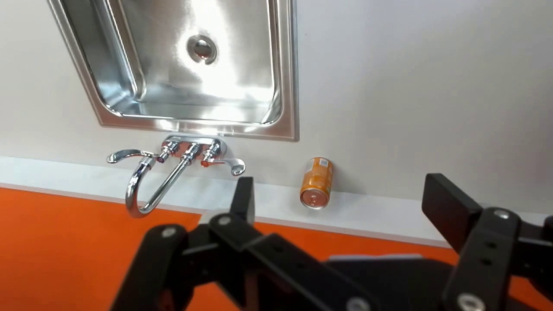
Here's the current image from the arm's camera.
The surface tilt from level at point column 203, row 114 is 82°.
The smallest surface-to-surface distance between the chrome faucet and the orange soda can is 130mm.
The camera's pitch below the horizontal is 52°.
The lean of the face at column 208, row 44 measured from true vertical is 86°.
